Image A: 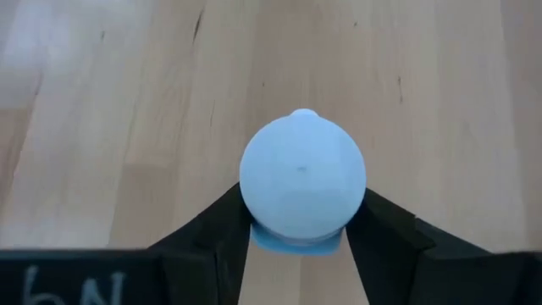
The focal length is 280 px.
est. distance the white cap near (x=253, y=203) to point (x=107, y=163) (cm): 18
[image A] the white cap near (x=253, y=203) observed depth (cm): 8
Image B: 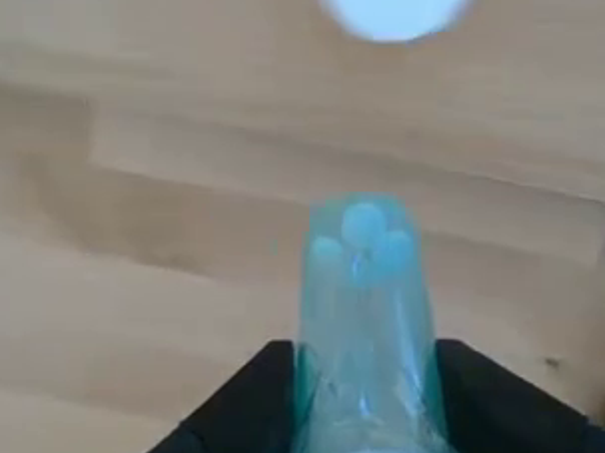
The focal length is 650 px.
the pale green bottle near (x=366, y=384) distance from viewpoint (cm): 9
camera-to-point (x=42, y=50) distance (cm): 27
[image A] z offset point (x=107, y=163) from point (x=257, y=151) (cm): 13
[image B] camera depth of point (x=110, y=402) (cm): 36
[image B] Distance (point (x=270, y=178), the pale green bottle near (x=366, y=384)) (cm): 24
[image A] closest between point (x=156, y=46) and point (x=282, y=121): point (x=282, y=121)
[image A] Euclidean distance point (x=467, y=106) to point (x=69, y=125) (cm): 31
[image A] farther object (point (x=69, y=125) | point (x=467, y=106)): point (x=69, y=125)
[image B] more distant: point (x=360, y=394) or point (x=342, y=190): point (x=342, y=190)
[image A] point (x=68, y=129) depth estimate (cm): 23
